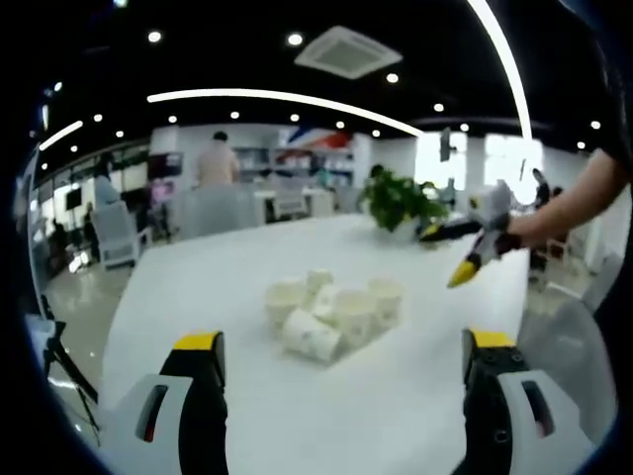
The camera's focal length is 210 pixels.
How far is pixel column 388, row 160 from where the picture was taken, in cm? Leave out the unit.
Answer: 619.1
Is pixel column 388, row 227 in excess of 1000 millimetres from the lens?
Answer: No
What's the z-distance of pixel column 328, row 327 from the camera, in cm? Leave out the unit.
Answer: 30.7
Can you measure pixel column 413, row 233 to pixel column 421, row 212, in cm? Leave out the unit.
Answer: 11.3
